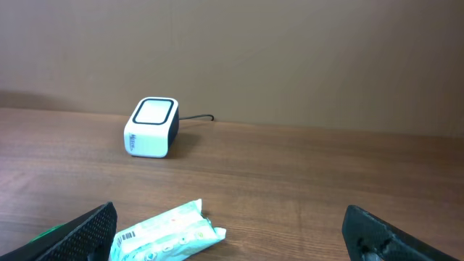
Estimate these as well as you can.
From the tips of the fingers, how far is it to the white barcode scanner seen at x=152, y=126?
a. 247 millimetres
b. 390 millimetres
b. 390 millimetres
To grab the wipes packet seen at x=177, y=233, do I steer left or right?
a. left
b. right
a. left
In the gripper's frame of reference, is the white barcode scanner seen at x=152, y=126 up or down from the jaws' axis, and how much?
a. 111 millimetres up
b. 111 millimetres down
b. 111 millimetres down
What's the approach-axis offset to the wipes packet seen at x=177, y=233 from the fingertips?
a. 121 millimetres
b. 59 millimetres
a. 121 millimetres
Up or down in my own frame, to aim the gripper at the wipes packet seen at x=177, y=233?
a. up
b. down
b. down
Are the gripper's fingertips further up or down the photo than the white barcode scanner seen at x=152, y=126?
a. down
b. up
a. down
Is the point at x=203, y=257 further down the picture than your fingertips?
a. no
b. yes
b. yes
